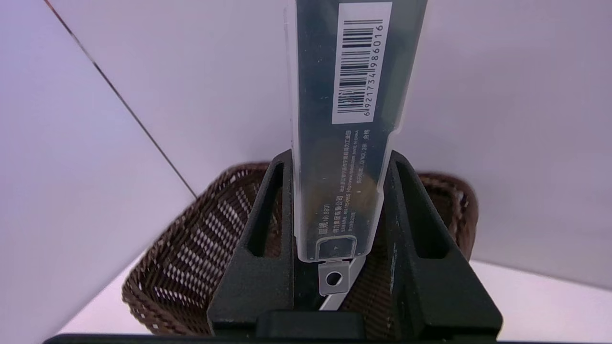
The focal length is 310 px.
At what distance from the camera does the slim grey case near <342, 144> appear? A rough figure will do. -> 0.11 meters
Looking at this photo, would you say point <313, 97> is nearer to the camera than point <84, 216>? -> yep
Please tell me the depth of point <411, 92> as seen from the camera. A rough figure will do. -> 0.23 meters
How far apart, point to point, are point <41, 92> and the slim grey case near <342, 144>? A rough figure will do. -> 0.50 meters
At what distance from the camera does point <222, 201> appear? A rough figure will do. -> 0.41 meters
distance from camera to point <41, 92>? A rough figure will do. -> 0.42 meters
What distance separates point <80, 116> from the camera? A rough figure will do. -> 0.46 meters
